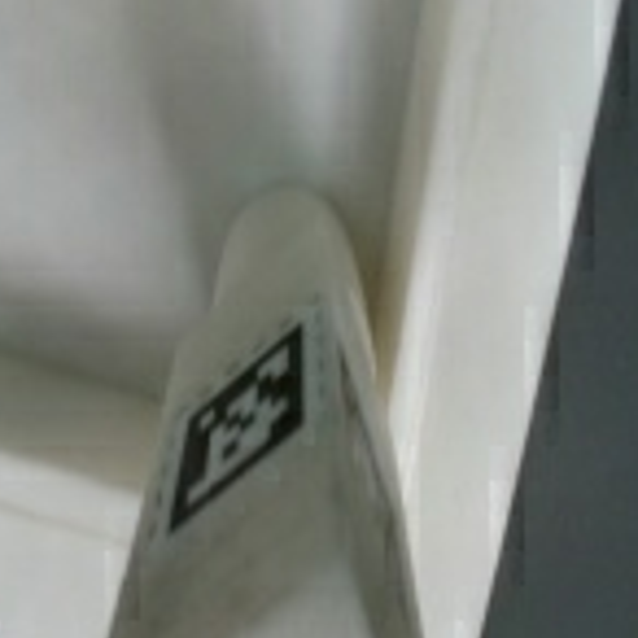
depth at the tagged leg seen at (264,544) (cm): 7.6
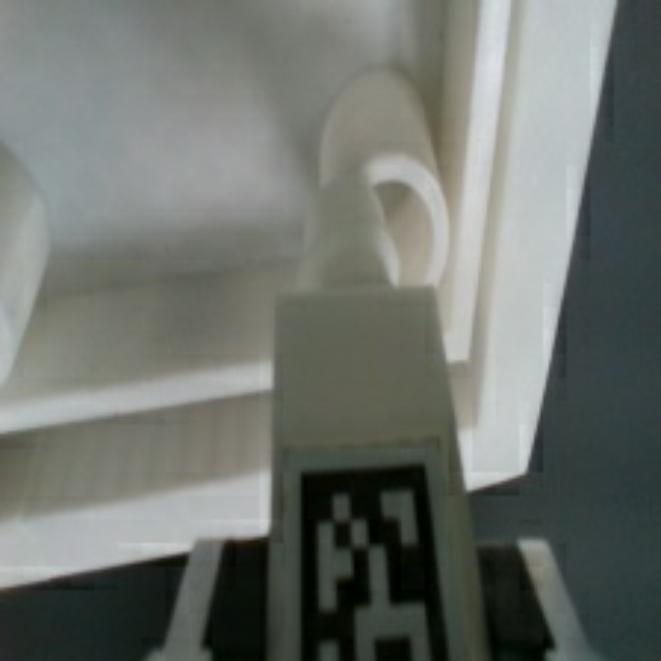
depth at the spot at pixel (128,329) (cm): 14.5
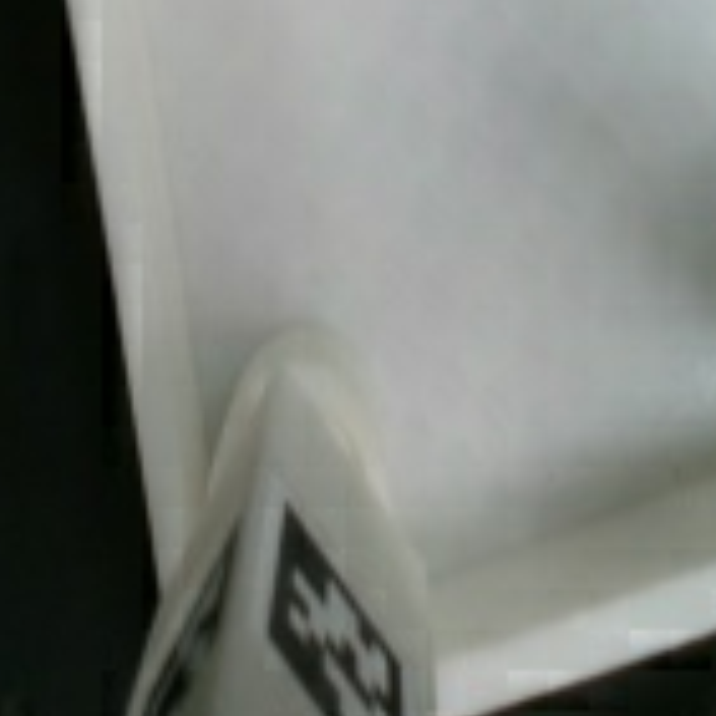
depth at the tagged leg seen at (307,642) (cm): 9.4
